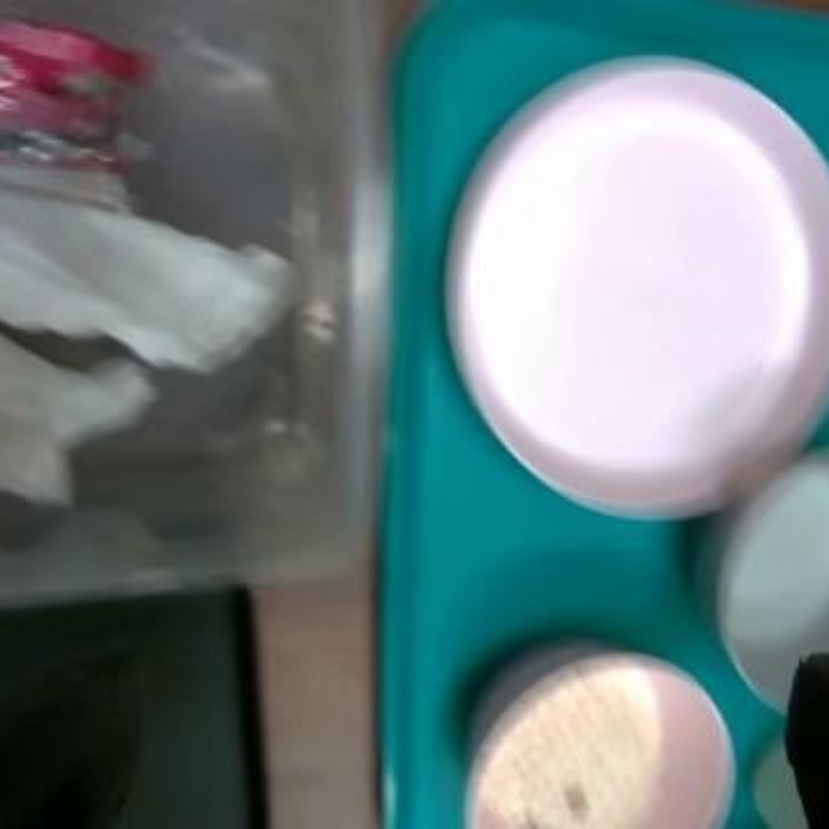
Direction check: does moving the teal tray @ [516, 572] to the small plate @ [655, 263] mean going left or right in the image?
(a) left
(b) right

(b) right

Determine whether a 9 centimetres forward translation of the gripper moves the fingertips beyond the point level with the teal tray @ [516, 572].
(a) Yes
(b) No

(b) No

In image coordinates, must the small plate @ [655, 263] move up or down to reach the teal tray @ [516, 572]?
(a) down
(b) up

(a) down

